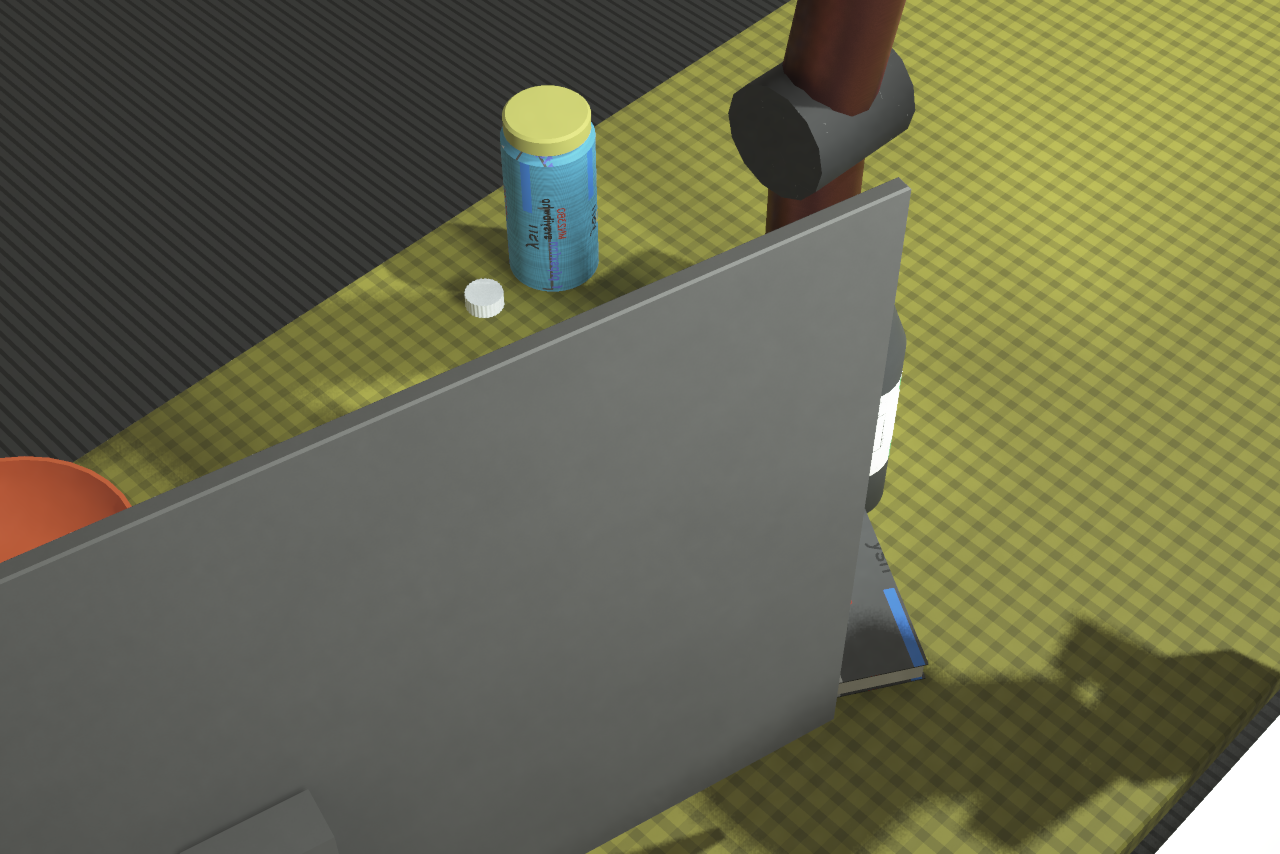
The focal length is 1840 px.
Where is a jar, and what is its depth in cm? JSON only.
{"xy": [550, 187], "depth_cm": 123.0}
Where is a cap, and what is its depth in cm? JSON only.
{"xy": [484, 298], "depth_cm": 129.2}
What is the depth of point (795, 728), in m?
0.95
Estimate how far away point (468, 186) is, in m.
2.77
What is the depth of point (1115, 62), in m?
1.48
